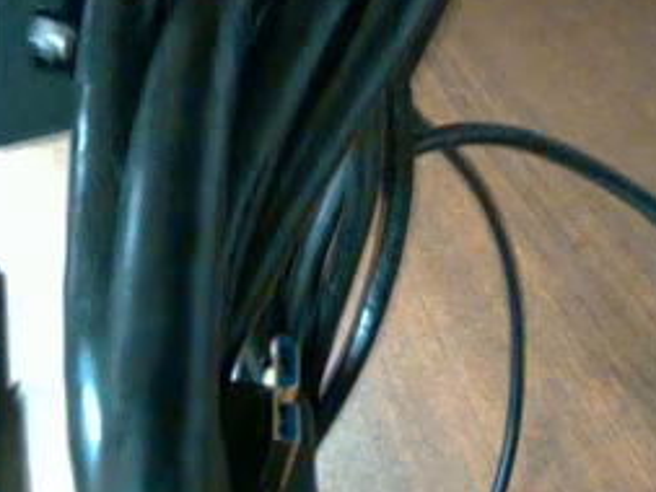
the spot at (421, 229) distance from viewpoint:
47.0 centimeters.
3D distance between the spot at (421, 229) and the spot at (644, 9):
18.4 centimeters.
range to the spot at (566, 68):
50.3 centimeters.
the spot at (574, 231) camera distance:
43.5 centimeters.
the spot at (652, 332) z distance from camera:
38.9 centimeters.
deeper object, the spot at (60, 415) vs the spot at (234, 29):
The spot at (60, 415).
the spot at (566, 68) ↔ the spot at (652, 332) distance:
17.9 centimeters.
